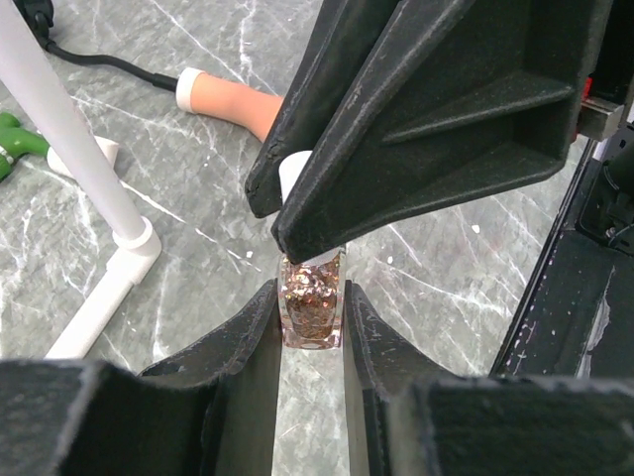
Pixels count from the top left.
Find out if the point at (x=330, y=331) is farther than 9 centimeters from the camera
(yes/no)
yes

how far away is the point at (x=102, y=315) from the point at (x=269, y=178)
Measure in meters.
around 0.319 meters

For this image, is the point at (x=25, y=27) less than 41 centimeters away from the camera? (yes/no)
yes

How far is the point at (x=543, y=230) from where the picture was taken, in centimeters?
around 46.5 centimeters

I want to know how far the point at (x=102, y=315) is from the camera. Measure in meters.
around 0.373 meters

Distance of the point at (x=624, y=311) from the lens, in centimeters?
around 41.9 centimeters

